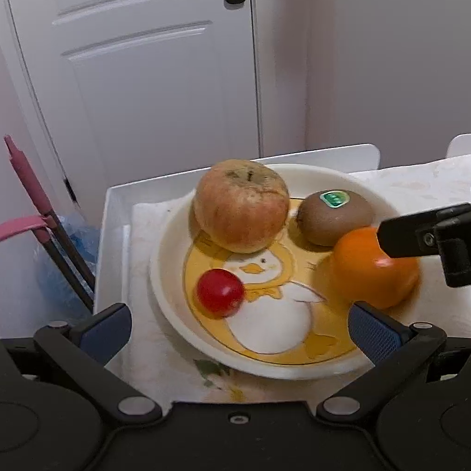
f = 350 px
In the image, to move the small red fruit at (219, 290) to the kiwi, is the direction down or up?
Up.

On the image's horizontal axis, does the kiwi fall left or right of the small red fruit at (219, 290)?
Right.

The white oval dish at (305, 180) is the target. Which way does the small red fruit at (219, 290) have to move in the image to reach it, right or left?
Right.

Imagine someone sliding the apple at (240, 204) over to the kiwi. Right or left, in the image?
Right.

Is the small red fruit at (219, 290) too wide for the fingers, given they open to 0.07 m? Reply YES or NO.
NO.

